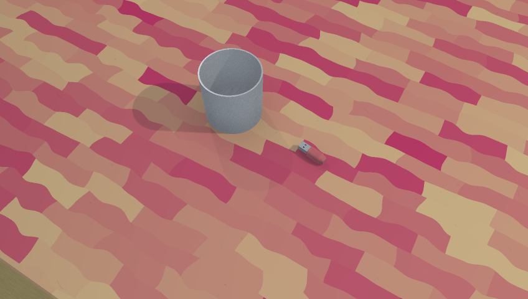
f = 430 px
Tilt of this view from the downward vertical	33 degrees
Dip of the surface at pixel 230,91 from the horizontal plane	1 degree
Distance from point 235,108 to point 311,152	9.2 centimeters
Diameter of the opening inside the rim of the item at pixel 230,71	6.4 centimeters
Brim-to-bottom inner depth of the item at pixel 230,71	6.1 centimeters
